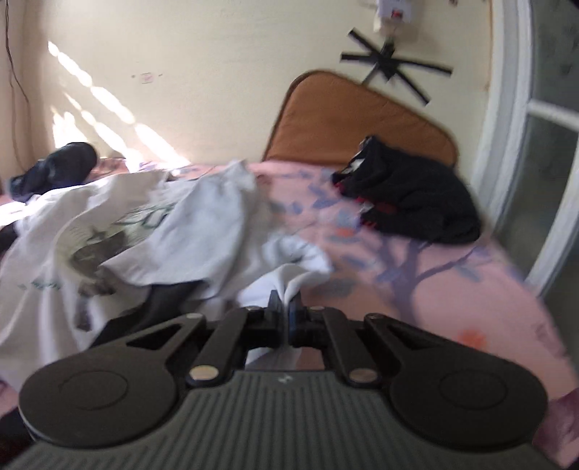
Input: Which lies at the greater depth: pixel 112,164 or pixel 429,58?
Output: pixel 112,164
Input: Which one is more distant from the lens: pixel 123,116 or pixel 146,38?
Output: pixel 123,116
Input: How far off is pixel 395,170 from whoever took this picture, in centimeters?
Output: 37.0cm
